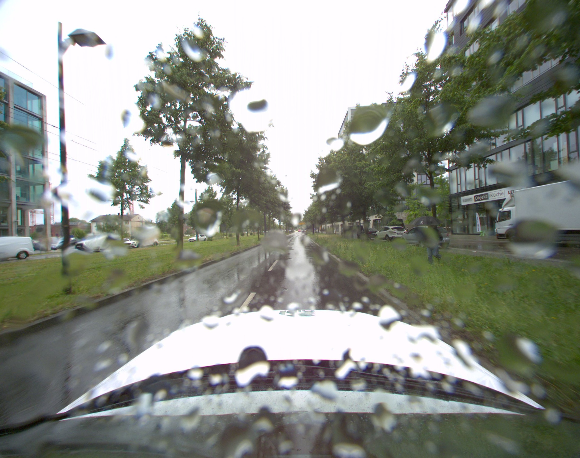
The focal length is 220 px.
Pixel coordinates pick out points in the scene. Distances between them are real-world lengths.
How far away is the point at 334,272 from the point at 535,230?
14914 mm

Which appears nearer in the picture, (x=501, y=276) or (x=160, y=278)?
(x=501, y=276)

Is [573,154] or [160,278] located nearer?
[160,278]

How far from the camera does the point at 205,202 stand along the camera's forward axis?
37607mm

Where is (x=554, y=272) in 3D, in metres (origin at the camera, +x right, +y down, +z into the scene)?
(6.11, 1.03, 5.09)

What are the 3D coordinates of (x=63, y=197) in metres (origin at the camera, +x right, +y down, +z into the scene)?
(-5.40, -0.69, 5.08)

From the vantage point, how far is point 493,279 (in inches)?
198

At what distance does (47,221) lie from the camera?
34.5 meters

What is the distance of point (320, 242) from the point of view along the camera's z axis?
23.2m

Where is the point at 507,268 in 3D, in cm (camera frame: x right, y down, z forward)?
(579, 108, 589)

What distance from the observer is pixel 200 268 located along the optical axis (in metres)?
9.04

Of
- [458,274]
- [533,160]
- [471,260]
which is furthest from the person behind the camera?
[533,160]

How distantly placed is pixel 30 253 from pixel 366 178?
30984 mm

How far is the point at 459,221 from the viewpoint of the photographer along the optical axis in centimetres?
2628

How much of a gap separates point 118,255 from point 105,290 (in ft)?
45.9

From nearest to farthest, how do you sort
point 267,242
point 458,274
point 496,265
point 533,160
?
point 458,274
point 496,265
point 533,160
point 267,242

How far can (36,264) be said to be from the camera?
12.7 meters

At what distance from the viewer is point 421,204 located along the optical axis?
122 ft

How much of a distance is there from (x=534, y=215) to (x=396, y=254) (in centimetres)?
985

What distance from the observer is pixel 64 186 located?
516 centimetres

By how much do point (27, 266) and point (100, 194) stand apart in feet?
32.4

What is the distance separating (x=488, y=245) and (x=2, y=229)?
56.4m
